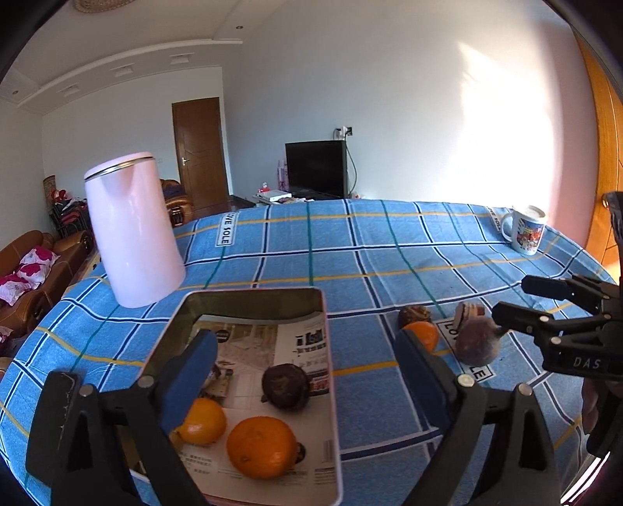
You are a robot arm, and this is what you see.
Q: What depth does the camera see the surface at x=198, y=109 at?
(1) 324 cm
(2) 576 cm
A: (1) 324 cm
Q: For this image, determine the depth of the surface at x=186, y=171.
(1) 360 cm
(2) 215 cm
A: (1) 360 cm
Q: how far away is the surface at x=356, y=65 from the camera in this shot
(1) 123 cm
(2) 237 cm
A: (1) 123 cm
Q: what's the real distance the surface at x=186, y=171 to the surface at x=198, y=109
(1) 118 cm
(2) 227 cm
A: (1) 118 cm
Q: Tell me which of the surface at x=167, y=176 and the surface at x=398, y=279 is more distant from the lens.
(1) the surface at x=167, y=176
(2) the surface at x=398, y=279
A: (1) the surface at x=167, y=176
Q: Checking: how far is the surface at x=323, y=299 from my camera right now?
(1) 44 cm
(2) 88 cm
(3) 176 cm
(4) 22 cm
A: (4) 22 cm
